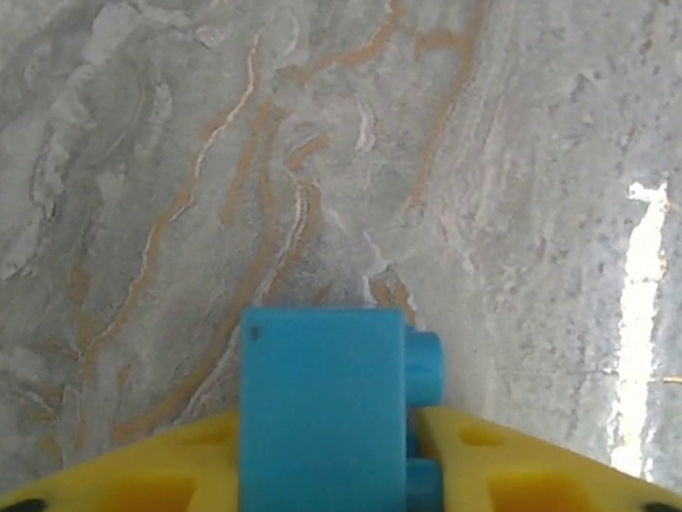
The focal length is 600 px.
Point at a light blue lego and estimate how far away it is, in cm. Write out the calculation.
Pixel: (334, 492)
Edges: (240, 445), (406, 445)
Size in the image = 406 - 240 = 166 px
Actual size ≈ 1.9 cm
Depth = focal length · actual size / size in the image = 600 · 1.9 / 166 = 6.9 cm
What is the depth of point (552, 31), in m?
0.107
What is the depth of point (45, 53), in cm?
10.7
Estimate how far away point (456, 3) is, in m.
0.108
